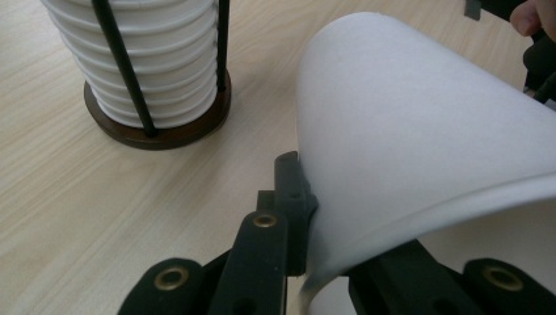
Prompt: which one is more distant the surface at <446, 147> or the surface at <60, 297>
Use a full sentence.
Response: As for the surface at <446, 147> and the surface at <60, 297>, the farther away is the surface at <60, 297>.

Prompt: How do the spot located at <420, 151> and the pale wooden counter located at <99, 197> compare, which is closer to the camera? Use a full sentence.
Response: Between the spot located at <420, 151> and the pale wooden counter located at <99, 197>, the one more in the foreground is the spot located at <420, 151>.

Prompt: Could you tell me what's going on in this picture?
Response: A dark gripper is at a smooth white hollow object on a pale wood-grain surface, with a ribbed white lantern-like object standing nearby and part of a hand at the upper right.

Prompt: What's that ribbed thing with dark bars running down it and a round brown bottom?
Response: It looks like a small lantern or lamp.

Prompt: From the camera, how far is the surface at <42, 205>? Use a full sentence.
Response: The photo places the surface at <42, 205> at a depth of 17.4 centimeters.

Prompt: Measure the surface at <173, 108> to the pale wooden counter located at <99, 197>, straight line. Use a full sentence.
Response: A string stretched from the surface at <173, 108> to the pale wooden counter located at <99, 197> would measure 7.5 centimeters.

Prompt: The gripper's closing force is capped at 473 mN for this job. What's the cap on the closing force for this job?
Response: 473 mN

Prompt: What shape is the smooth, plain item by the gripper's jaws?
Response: It is a hollow, rounded form like a tapered cylinder, with an open end.

